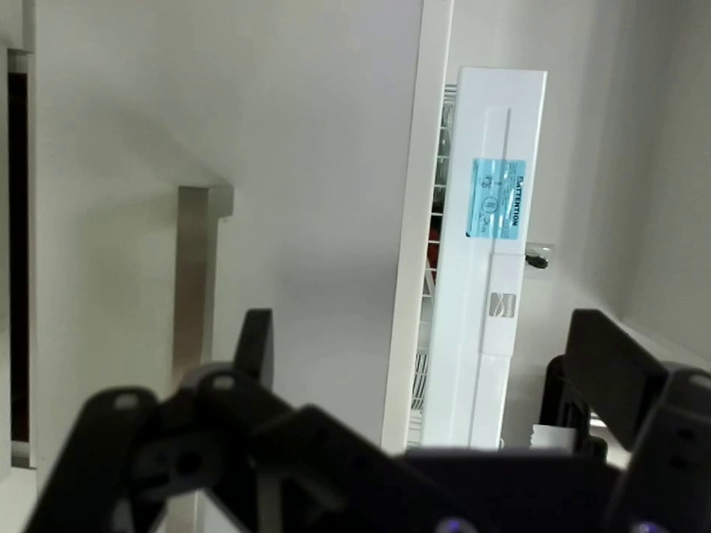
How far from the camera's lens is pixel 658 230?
105.5 centimetres

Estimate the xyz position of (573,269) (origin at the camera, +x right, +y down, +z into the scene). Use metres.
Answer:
(0.450, 0.007, 1.165)

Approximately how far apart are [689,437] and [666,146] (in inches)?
43.82

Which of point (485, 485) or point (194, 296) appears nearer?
point (485, 485)

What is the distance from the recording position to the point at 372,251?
9.07 inches

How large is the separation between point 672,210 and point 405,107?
0.956 m

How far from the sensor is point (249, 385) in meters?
0.113

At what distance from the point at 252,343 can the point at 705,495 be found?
0.092m

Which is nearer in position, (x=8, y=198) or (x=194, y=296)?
(x=194, y=296)

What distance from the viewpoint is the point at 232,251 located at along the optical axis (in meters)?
0.231

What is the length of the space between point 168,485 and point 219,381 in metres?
0.024

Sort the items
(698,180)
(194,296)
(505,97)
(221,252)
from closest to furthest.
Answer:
(194,296)
(221,252)
(505,97)
(698,180)

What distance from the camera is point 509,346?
0.700 meters

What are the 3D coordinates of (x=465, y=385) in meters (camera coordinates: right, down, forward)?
(0.142, 0.156, 0.723)

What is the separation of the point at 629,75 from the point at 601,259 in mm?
365

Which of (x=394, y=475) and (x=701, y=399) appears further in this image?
(x=701, y=399)

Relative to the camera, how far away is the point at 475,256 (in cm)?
68.1

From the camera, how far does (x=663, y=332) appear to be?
1.000m

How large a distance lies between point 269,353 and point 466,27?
1136 mm

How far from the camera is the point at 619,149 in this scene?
1.123 metres

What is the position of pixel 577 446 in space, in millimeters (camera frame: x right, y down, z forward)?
(405, 331, 1032)

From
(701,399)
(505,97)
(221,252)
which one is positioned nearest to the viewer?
(701,399)

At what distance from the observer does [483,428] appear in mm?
735
